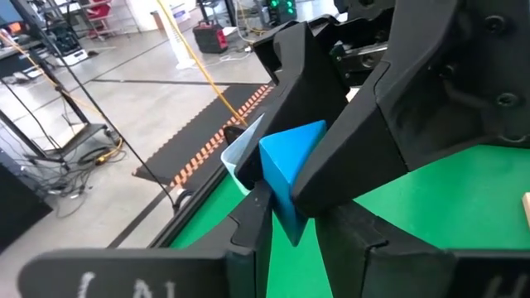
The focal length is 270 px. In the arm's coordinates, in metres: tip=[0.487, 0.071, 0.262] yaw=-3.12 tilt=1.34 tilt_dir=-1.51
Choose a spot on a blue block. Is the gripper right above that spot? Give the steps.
Blue block: pixel (289, 169)
Spot straight below the gripper: (291, 198)
Offset right in the picture: about 0.002 m
Offset up in the picture: about -0.011 m (as if seen from straight overhead; perspective puts the point's pixel above the landing spot)
Picture right, in the arm's axes = (cos(yaw), sin(yaw)) = (cos(-3.12), sin(-3.12)) = (-1.000, -0.022)
Picture up, in the arm's axes = (-sin(yaw), cos(yaw)) = (0.022, -1.000)
Move = offset right * picture right + offset up * picture up = 0.002 * (-1.000, -0.022) + (-0.011) * (0.022, -1.000) = (-0.002, 0.011) m
New position = tip + move = (0.487, 0.071) + (-0.002, 0.011) = (0.485, 0.082) m
Distance to move = sqrt((-0.002)^2 + 0.011^2) = 0.011 m
Lined up (within 0.02 m)? 0.011 < 0.02, so yes
